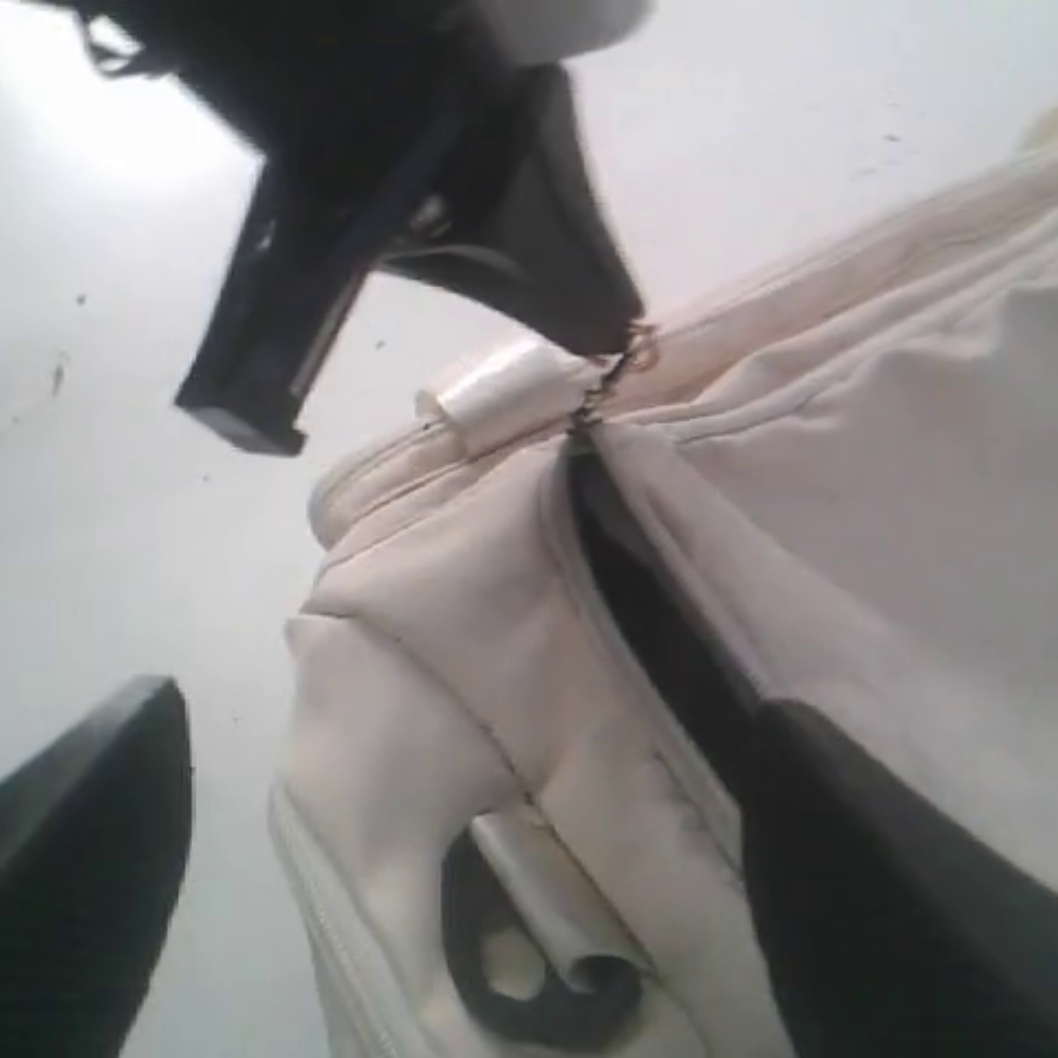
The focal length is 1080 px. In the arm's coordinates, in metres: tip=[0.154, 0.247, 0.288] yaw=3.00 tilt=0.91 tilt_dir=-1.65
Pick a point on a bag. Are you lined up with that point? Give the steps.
Bag: pixel (871, 497)
Spot straight below the gripper: (499, 962)
Gap right in the picture ≈ 0.106 m
Gap up in the picture ≈ 0.126 m
Picture right, in the arm's axes = (cos(yaw), sin(yaw)) = (cos(3.00), sin(3.00)) = (-0.990, 0.141)
Picture up, in the arm's axes = (-sin(yaw), cos(yaw)) = (-0.141, -0.990)
Move = gap right × picture right + gap up × picture up = 0.106 × (-0.990, 0.141) + 0.126 × (-0.141, -0.990) = (-0.123, -0.110) m
New position = tip + move = (0.154, 0.247) + (-0.123, -0.110) = (0.031, 0.137) m
Distance to move = √((-0.123)² + (-0.110)²) = 0.165 m
Lined up (within 0.02 m)? 0.165 ≥ 0.02, so no
